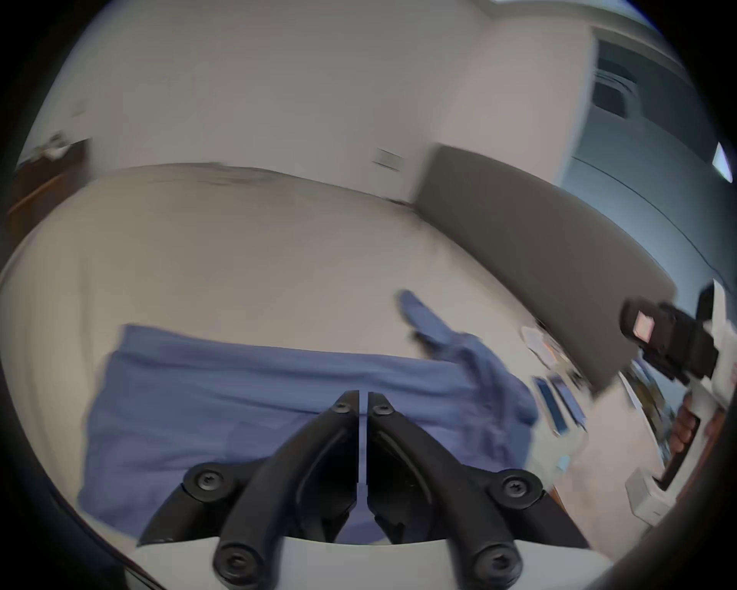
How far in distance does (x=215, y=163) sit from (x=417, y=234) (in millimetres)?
1142

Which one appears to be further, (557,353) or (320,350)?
(557,353)

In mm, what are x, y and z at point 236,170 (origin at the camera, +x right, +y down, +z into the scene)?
(-668, -634, 853)

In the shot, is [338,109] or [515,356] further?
[338,109]

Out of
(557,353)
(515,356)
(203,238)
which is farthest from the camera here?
(557,353)

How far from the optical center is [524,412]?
258 mm

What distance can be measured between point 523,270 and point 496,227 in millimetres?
245

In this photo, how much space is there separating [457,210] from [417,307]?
0.886m

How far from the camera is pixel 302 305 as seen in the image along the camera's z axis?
34.2 cm

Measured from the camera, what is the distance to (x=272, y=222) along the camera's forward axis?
0.535 m

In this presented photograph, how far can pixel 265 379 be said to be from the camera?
0.218 metres

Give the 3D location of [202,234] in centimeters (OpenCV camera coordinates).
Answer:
(-36.7, -13.5, 38.2)

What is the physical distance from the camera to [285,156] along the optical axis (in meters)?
0.993

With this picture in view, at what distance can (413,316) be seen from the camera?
0.422m

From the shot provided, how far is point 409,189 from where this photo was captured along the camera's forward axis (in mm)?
1383

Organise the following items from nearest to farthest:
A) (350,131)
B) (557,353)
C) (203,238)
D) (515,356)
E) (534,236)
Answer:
(203,238), (515,356), (557,353), (534,236), (350,131)

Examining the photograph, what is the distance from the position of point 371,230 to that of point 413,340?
486mm

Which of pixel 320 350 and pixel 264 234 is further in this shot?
pixel 264 234

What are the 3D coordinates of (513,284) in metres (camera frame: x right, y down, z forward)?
(0.619, -0.050, 0.802)

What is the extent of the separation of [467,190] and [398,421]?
122.4 centimetres

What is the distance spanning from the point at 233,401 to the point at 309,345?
0.419ft

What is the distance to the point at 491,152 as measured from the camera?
901 mm

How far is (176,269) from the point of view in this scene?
0.923ft
